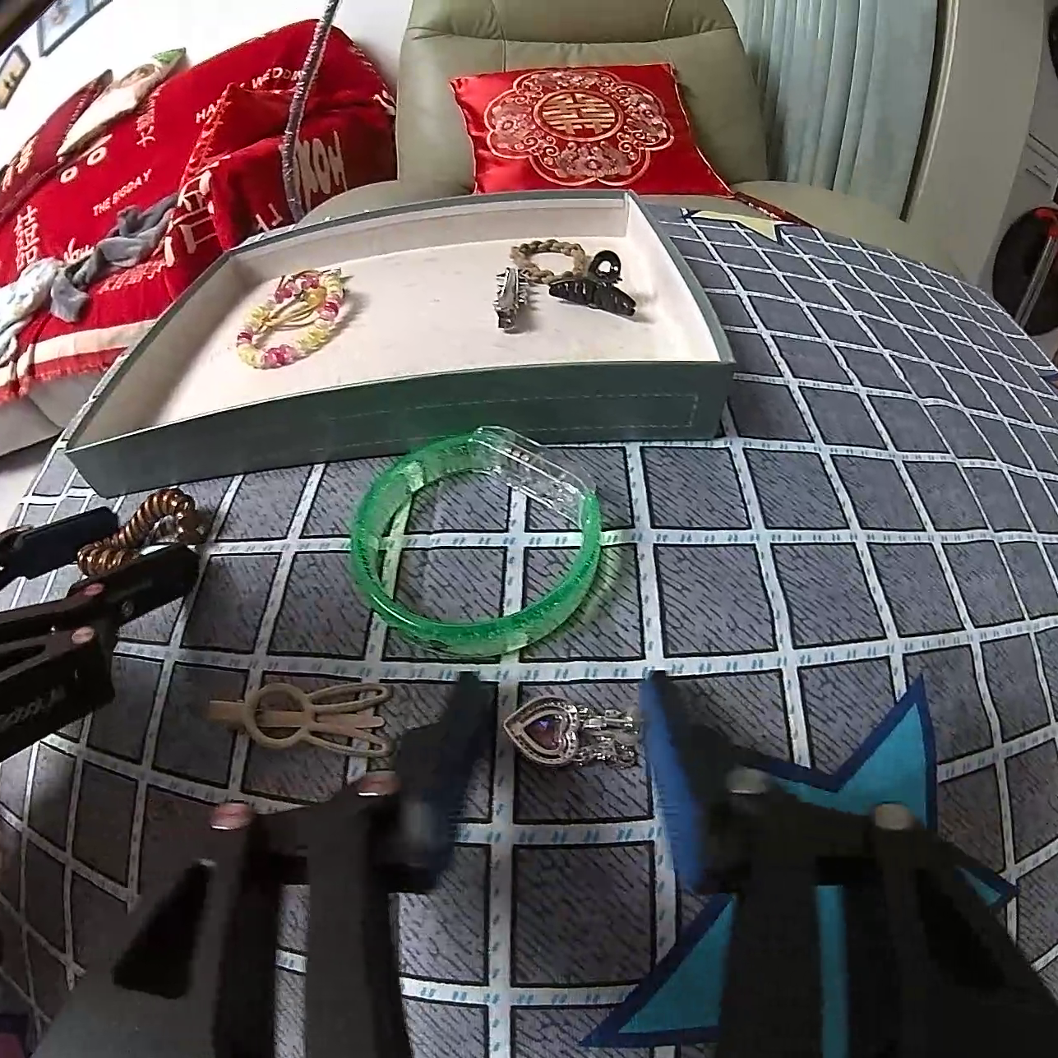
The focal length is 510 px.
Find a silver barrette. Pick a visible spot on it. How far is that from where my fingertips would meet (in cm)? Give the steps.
Where the fingertips would meet: at (563, 701), depth: about 12.9 cm
Silver barrette: at (556, 732), depth: about 12.2 cm
Ahead = object depth - fingertip depth = 12.2 - 12.9 = -0.7 cm
Right of the fingertips: about -0.2 cm
Down from the fingertips: about 0.6 cm
Total distance = sqrt(ahead^2 + right^2 + down^2) = sqrt((-0.7)^2 + (-0.2)^2 + 0.6^2) = 0.9 cm
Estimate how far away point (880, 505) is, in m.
0.16
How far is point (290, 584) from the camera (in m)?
0.15
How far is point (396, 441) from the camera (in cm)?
17.0
